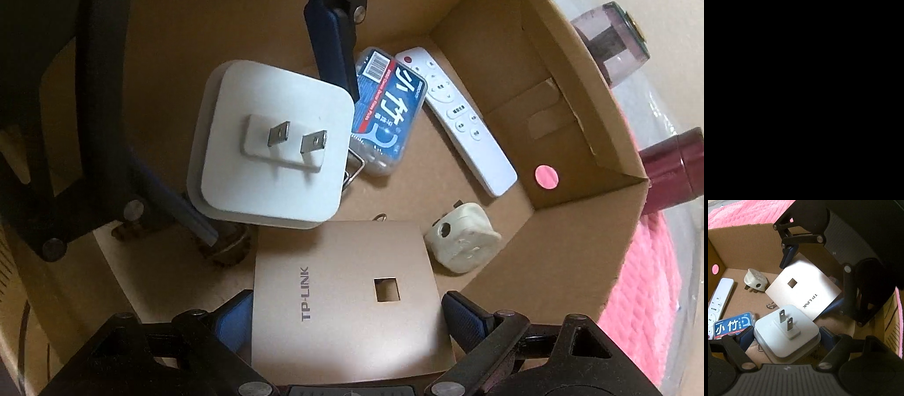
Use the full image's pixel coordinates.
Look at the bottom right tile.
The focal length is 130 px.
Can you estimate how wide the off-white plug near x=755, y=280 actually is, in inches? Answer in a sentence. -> The width across the off-white plug near x=755, y=280 works out to 1.8 in.
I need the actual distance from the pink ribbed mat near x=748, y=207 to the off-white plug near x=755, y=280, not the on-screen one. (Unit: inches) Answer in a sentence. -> As the crow flies, the pink ribbed mat near x=748, y=207 to the off-white plug near x=755, y=280 is 19.1 in.
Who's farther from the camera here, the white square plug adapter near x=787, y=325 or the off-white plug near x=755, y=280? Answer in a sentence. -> Looking at the white square plug adapter near x=787, y=325 and the off-white plug near x=755, y=280, the one further back is the off-white plug.
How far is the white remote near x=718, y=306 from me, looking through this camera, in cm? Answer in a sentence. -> In this image, the depth of the white remote near x=718, y=306 is roughly 24.1 cm.
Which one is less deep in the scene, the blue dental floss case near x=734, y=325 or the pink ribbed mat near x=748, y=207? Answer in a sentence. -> Between the blue dental floss case near x=734, y=325 and the pink ribbed mat near x=748, y=207, the lens is nearest to the blue dental floss case.
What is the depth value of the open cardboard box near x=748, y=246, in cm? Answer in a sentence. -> In this image, the depth of the open cardboard box near x=748, y=246 is roughly 23.1 cm.
